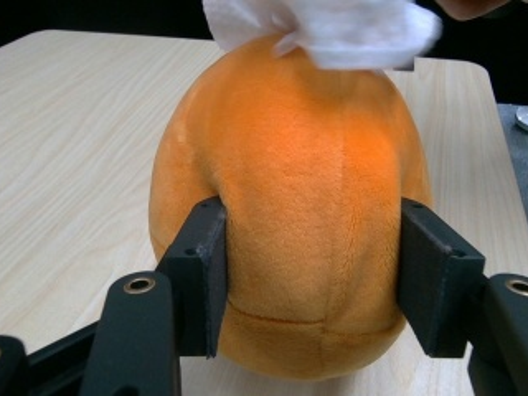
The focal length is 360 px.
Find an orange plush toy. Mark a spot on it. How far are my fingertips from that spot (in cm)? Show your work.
Where the fingertips would meet: pixel (305, 221), depth ≈ 11.4 cm
Orange plush toy: pixel (306, 190), depth ≈ 8.4 cm
Ahead = object depth − fingertip depth = 8.4 − 11.4 = -3.0 cm
Right of the fingertips ≈ -0.2 cm
Down from the fingertips ≈ -0.9 cm
Straight-line distance = √(ahead² + right² + down²) = √((-3.0)² + (-0.2)² + (-0.9)²) = 3.1 cm
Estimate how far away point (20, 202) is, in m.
0.250
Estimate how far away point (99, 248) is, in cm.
21.8
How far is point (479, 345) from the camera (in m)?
0.070
